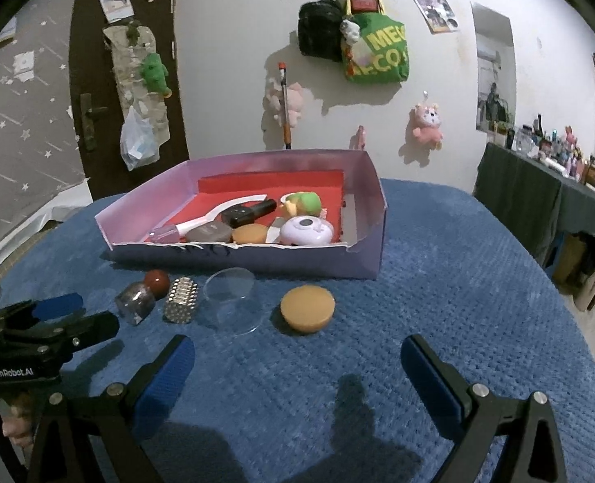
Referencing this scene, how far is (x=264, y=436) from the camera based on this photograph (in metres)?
0.103

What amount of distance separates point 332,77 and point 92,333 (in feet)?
4.591

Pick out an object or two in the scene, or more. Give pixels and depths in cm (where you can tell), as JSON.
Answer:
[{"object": "clear lid", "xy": [231, 304]}, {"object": "orange puck", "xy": [307, 309], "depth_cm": 16.4}]

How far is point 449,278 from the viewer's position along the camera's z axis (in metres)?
0.201

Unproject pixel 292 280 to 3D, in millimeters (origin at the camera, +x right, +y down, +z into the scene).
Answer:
(-5, 34, 214)

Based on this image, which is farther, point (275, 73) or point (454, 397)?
point (275, 73)

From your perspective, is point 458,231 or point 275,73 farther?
point 275,73

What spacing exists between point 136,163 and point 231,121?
630mm

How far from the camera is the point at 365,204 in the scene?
1.097 feet

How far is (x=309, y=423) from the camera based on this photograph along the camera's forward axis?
0.356 feet

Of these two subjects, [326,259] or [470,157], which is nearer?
[326,259]

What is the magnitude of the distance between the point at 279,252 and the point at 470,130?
149.1 cm

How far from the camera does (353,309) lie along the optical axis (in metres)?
0.181

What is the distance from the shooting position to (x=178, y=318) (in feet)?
0.572

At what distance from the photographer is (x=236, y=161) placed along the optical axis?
0.396m

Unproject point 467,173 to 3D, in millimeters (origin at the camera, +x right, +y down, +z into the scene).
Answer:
(1012, -434, 1218)

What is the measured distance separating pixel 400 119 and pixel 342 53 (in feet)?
1.554

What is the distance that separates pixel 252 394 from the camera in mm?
126
